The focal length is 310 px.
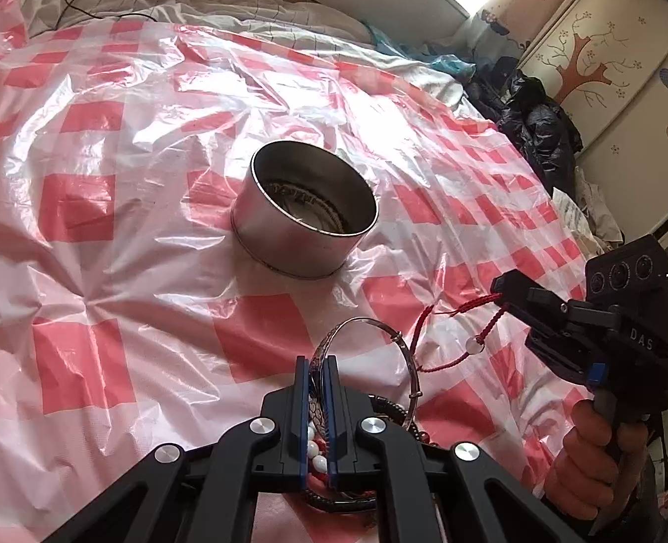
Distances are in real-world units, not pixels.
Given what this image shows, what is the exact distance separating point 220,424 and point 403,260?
0.209 m

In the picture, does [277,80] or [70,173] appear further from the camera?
[277,80]

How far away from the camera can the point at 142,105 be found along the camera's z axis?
0.219m

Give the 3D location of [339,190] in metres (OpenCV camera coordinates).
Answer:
(0.005, -0.067, 0.249)

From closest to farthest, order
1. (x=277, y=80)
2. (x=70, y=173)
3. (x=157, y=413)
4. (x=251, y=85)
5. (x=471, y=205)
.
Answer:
(x=157, y=413)
(x=70, y=173)
(x=251, y=85)
(x=277, y=80)
(x=471, y=205)

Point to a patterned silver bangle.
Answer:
(400, 338)

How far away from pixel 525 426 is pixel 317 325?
247 mm

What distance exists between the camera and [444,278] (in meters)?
0.302

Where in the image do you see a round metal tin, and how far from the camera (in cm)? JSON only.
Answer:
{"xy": [308, 213], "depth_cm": 25.1}

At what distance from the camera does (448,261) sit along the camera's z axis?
32.0 centimetres

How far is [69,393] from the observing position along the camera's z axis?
0.312 feet

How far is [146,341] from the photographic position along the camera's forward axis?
139mm

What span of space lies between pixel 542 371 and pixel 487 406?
0.153 m

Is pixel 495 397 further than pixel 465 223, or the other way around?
pixel 465 223

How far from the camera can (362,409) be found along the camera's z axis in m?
0.086

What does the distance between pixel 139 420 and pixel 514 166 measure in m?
0.924

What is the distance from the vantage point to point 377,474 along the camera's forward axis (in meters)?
0.061

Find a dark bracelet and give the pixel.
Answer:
(338,504)

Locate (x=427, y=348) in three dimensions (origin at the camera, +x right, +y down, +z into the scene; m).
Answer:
(0.072, 0.058, 0.221)

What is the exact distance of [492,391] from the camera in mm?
220
